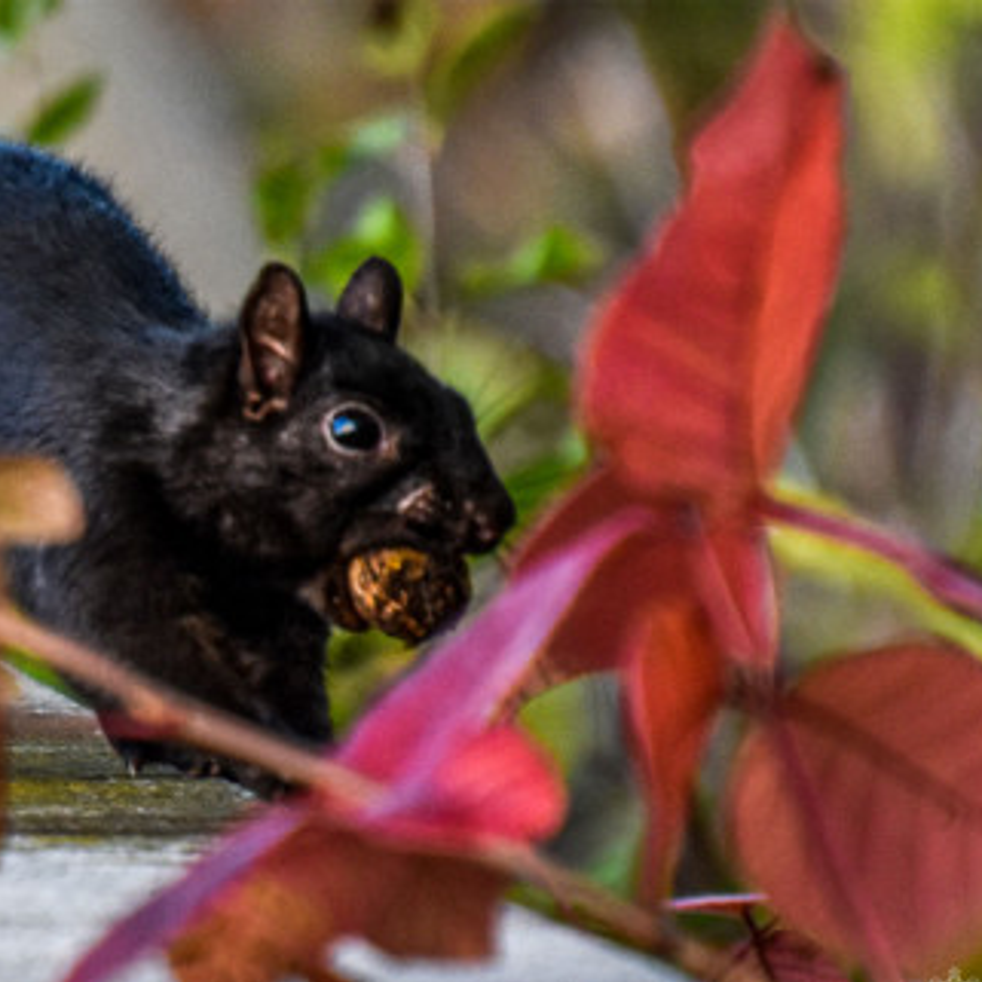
[request] In the real world, how long is the nut in squirrel's mouth near (x=396, y=591)?
a) 0.060 metres
b) 0.097 metres
c) 0.037 metres
d) 0.023 metres
[reply] c)
